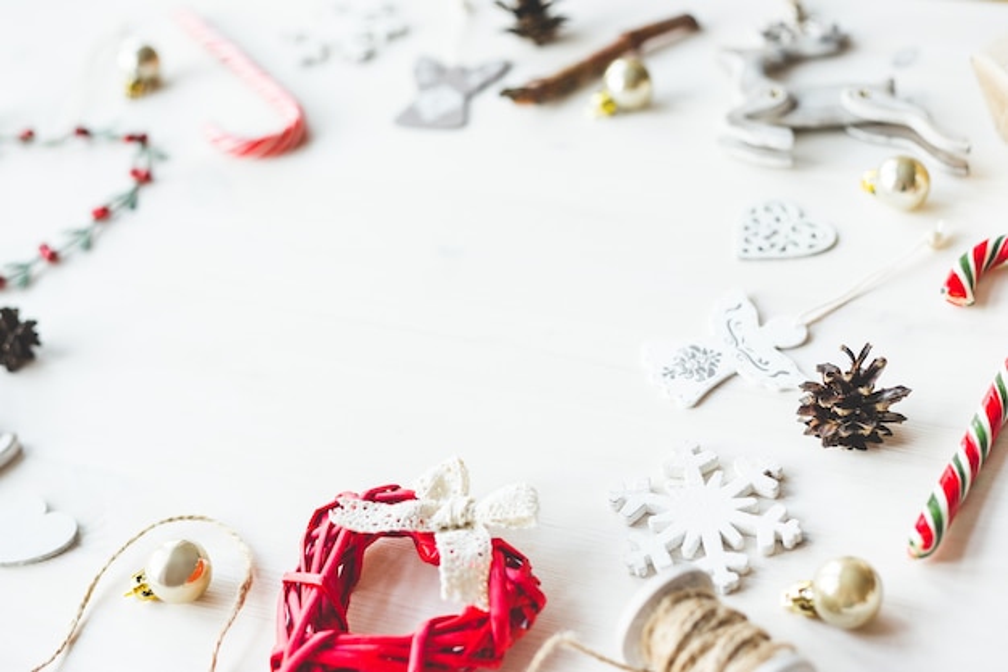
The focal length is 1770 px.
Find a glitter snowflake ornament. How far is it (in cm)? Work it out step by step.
Position in the image: (706, 516)
Endpoints: (622, 518), (794, 519)
Size in pixels = √((794 − 622)² + (519 − 518)²) = 172 px
Physical size ≈ 8.1 cm
Depth = focal length × physical size ÷ size in pixels = 1770 × 8.1 ÷ 172 = 83.4 cm
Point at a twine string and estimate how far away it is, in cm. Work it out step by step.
Position in the image: (873, 277)
Endpoints: (797, 323), (942, 232)
Size in pixels = √((942 − 797)² + (323 − 232)²) = 171 px
Physical size ≈ 9.0 cm
Depth = focal length × physical size ÷ size in pixels = 1770 × 9.0 ÷ 171 = 93.2 cm
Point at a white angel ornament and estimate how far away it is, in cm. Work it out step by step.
Position in the image: (728, 353)
Endpoints: (648, 371), (807, 334)
Size in pixels = √((807 − 648)² + (371 − 334)²) = 163 px
Physical size ≈ 8.3 cm
Depth = focal length × physical size ÷ size in pixels = 1770 × 8.3 ÷ 163 = 90.1 cm
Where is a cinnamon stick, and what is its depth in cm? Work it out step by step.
Position in the image: (596, 63)
Endpoints: (516, 102), (691, 16)
Size in pixels = √((691 − 516)² + (102 − 16)²) = 195 px
Physical size ≈ 12.1 cm
Depth = focal length × physical size ÷ size in pixels = 1770 × 12.1 ÷ 195 = 109.8 cm
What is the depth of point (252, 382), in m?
0.934
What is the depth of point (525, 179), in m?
1.032
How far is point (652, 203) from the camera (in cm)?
99.8
